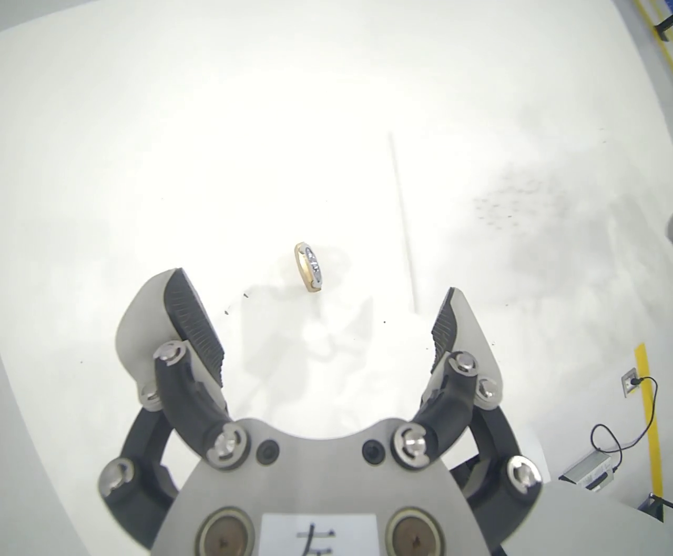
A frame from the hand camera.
Q1. If you measured from the camera, would the surface at (x=489, y=129) or the surface at (x=231, y=129) be closer?
A1. I'd say the surface at (x=231, y=129).

Q2. Less than 20 cm between the lens and the surface at (x=463, y=241)? (yes/no)
A2. No.

Q3. Of the surface at (x=307, y=306) and the surface at (x=454, y=418), which one is farther from the camera?
A3. It would be the surface at (x=307, y=306).

Q4. How much distance separates the camera from the surface at (x=92, y=128) in cm?
A4. Looks like 21.7 cm.

Q5. Distance of the surface at (x=368, y=266) from the lens in cm?
A5. Around 26.1 cm.

